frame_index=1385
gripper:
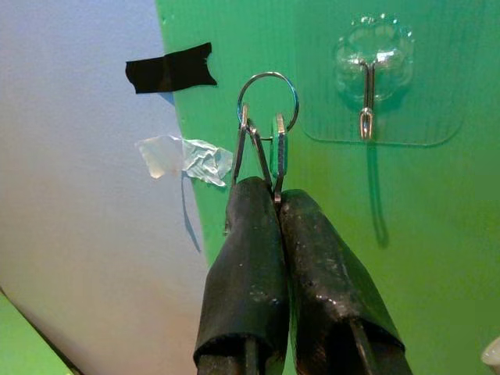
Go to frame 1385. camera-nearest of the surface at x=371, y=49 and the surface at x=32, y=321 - The surface at x=371, y=49.
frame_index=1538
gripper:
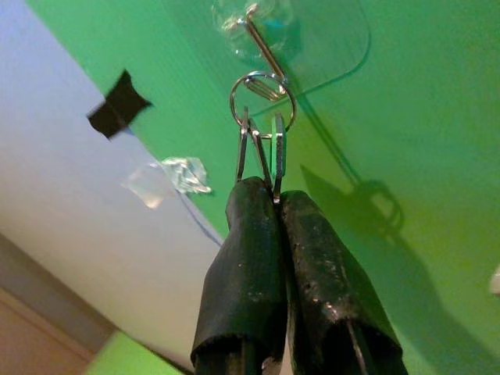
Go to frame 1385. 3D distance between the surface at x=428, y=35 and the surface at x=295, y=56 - 0.047 meters.
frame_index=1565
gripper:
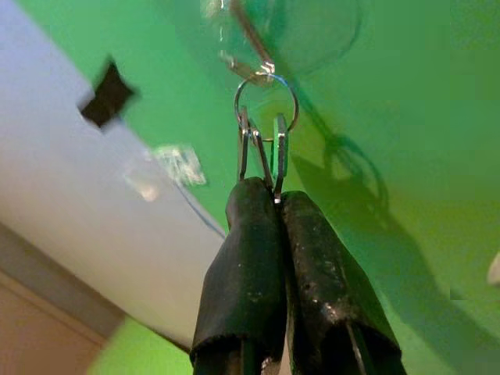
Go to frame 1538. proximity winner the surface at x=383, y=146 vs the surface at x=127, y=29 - The surface at x=383, y=146.
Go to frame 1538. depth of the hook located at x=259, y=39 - 0.102 meters.
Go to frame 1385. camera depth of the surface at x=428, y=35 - 0.101 meters.
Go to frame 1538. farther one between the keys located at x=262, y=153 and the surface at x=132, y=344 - The surface at x=132, y=344.
